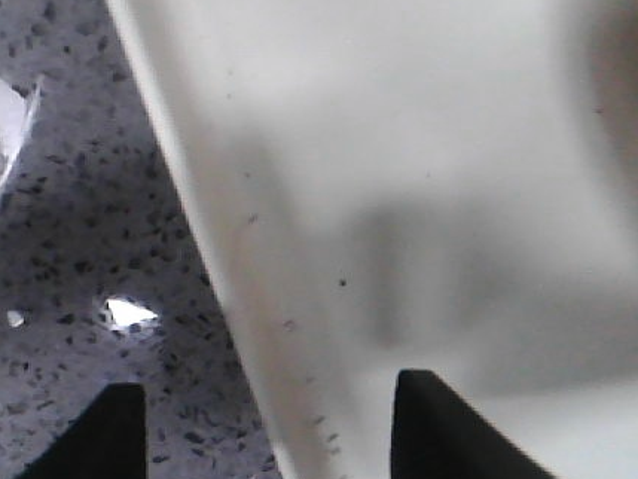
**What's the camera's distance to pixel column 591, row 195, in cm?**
about 13.1 cm

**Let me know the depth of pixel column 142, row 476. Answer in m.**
about 0.112 m

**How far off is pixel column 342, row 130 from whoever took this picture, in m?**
about 0.129 m

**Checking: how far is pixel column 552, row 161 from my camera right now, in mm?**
about 130 mm

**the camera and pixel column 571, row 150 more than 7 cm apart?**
yes

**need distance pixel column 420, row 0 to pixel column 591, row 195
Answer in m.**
about 0.044 m

